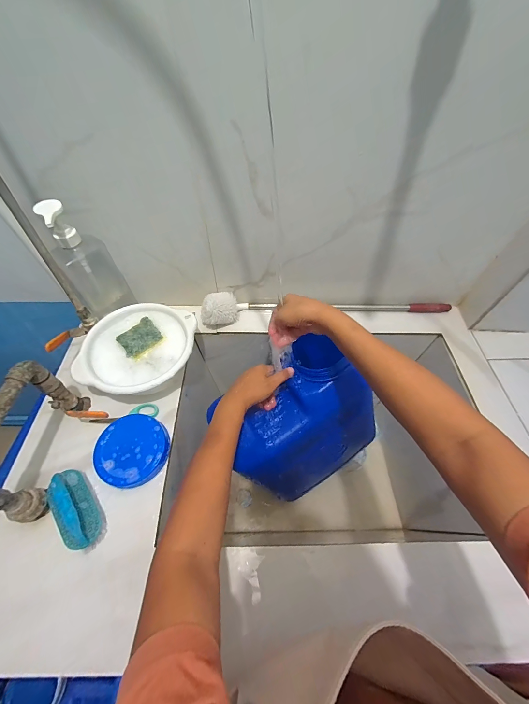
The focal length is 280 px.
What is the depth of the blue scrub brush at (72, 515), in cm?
42.2
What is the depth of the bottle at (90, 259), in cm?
51.5
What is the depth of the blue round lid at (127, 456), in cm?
47.8
